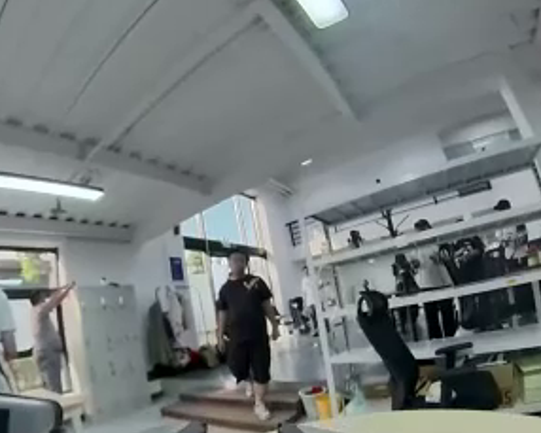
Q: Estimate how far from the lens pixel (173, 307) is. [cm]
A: about 441.5 centimetres
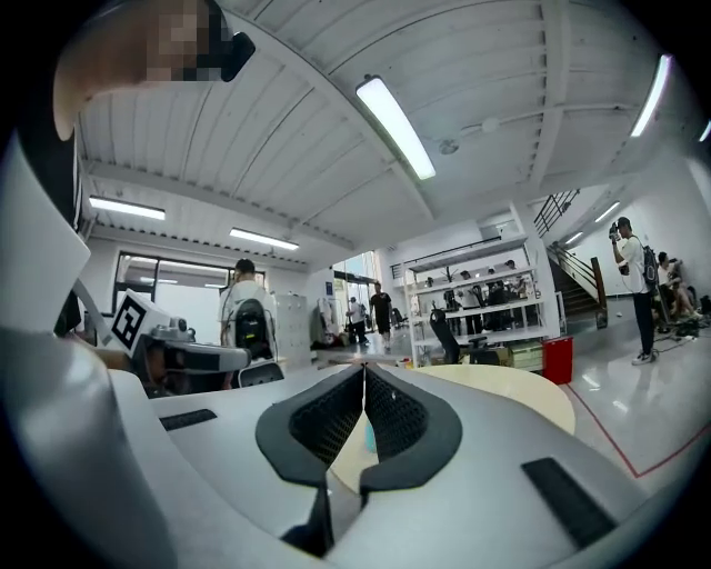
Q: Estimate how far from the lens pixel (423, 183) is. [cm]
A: about 217.1 centimetres
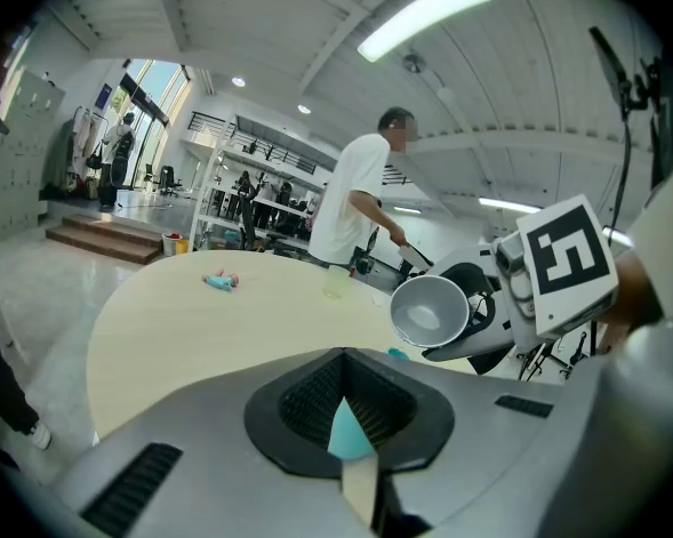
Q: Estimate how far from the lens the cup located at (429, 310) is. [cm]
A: about 18.0 centimetres
